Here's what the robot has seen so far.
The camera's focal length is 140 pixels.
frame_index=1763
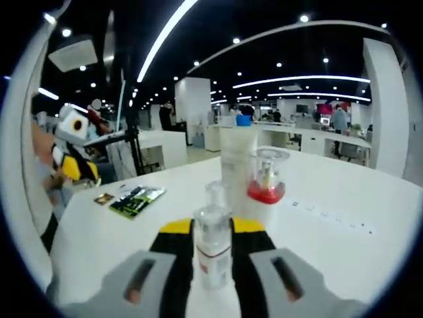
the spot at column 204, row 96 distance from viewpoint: 15 feet
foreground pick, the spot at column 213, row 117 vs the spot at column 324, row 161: The spot at column 324, row 161
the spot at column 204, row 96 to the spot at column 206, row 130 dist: 5 feet
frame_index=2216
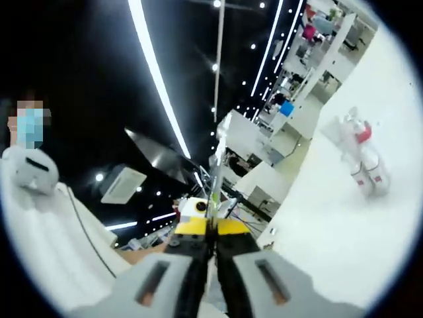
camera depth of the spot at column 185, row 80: 8 feet
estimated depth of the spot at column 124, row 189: 8 feet
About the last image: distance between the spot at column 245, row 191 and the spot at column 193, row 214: 6 feet
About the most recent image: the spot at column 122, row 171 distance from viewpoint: 7 feet
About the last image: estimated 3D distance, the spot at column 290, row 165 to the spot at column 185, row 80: 10 feet
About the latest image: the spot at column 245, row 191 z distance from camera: 6 feet
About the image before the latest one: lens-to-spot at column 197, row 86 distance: 14 feet
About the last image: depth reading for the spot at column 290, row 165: 9 feet
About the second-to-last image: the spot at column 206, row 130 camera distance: 12 feet
